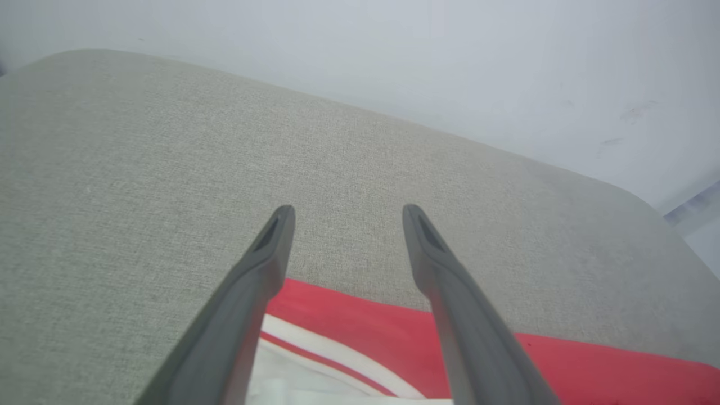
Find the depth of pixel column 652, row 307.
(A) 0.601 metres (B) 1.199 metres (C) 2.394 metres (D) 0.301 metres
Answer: (D) 0.301 metres
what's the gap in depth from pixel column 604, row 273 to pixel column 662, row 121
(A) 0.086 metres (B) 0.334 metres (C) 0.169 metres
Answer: (B) 0.334 metres
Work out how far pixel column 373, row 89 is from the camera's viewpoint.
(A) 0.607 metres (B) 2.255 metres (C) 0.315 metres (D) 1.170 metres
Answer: (A) 0.607 metres
